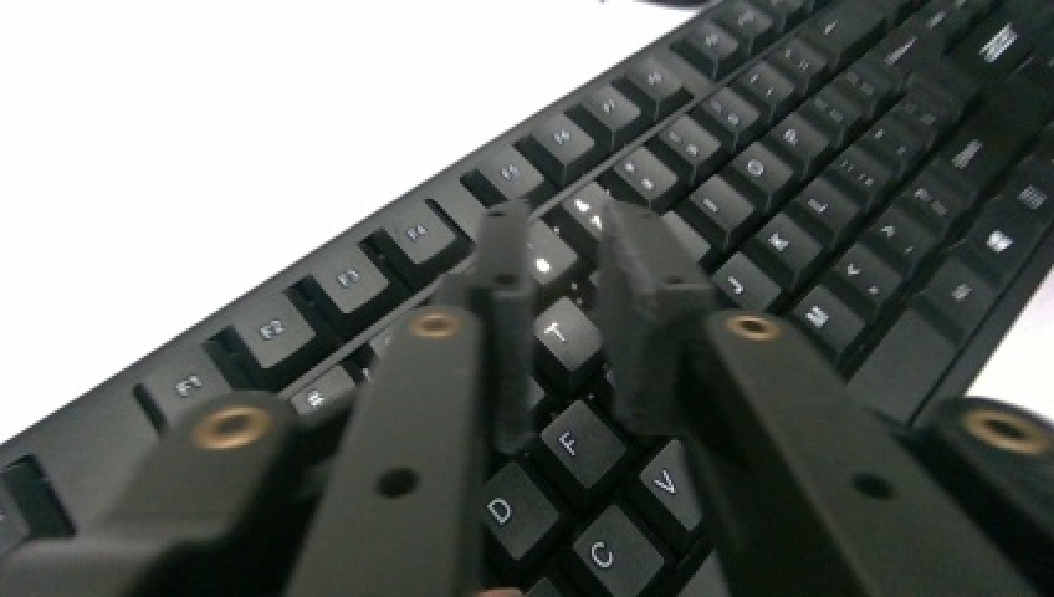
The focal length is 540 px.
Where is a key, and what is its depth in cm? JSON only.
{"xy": [582, 453], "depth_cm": 10.8}
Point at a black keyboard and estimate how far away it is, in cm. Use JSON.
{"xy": [824, 130], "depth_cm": 15.7}
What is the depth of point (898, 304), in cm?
13.8
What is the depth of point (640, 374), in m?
0.08
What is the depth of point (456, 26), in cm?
19.4
